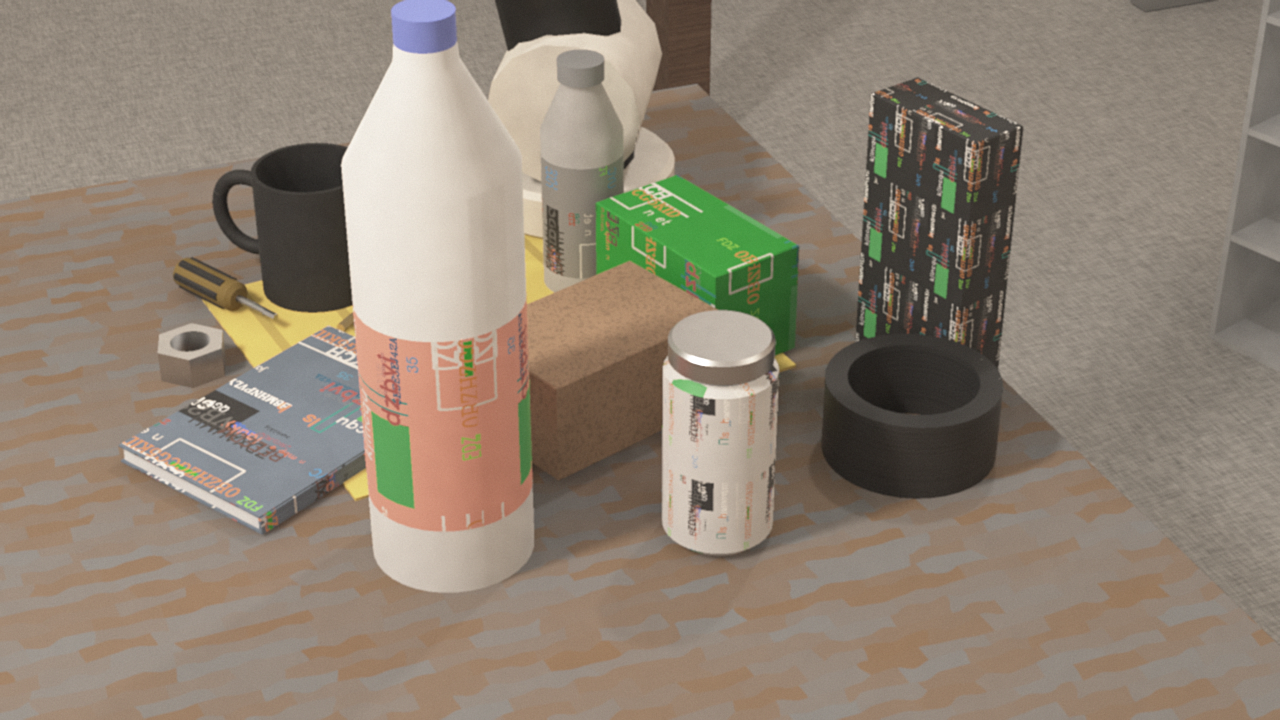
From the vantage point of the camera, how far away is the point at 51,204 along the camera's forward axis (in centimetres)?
149.9

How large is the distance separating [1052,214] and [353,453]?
1740mm

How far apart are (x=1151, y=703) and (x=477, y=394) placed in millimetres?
368

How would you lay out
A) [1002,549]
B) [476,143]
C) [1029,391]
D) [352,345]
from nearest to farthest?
1. [476,143]
2. [1002,549]
3. [352,345]
4. [1029,391]

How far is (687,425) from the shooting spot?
1.101 meters

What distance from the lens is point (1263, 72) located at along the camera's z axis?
2.331m

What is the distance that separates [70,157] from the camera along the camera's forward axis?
292.2 cm

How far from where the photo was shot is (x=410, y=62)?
3.252 ft

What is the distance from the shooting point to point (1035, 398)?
239.4 cm

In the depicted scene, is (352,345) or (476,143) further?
(352,345)

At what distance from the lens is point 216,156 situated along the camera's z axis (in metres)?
2.925

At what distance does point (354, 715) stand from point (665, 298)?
0.342 meters

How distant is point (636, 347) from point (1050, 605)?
0.901ft

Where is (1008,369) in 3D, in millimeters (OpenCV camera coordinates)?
(427, 11, 2448)

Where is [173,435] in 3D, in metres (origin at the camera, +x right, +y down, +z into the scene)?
(-0.270, 0.044, 1.222)

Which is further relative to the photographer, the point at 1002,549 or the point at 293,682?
the point at 1002,549

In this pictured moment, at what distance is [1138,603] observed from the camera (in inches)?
43.71
